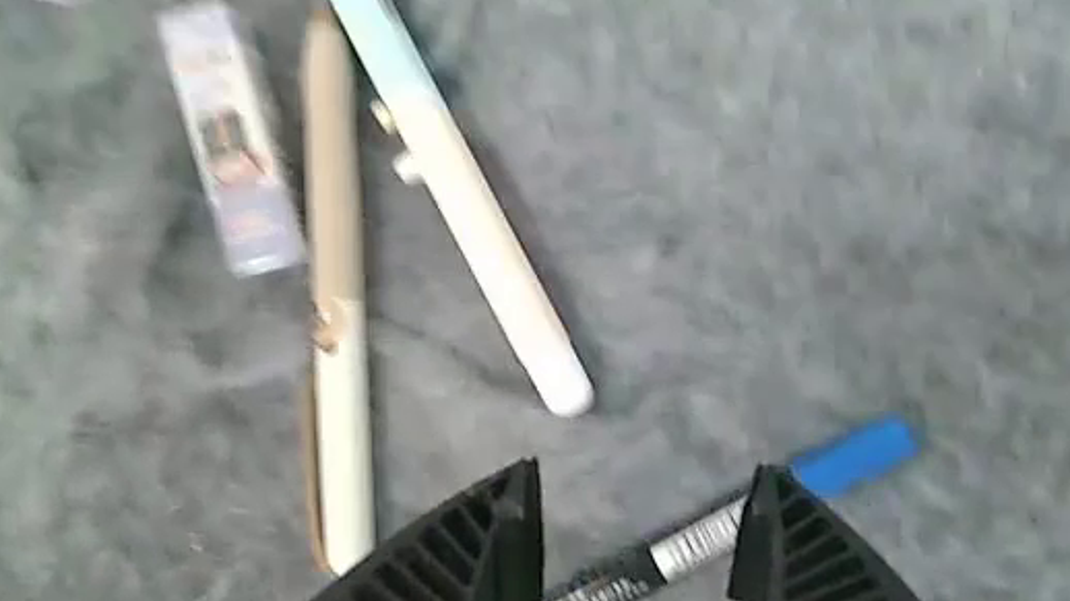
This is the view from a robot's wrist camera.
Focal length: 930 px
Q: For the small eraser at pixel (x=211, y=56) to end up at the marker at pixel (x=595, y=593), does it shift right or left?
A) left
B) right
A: B
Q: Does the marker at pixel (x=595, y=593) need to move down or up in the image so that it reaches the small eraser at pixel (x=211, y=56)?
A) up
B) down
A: A
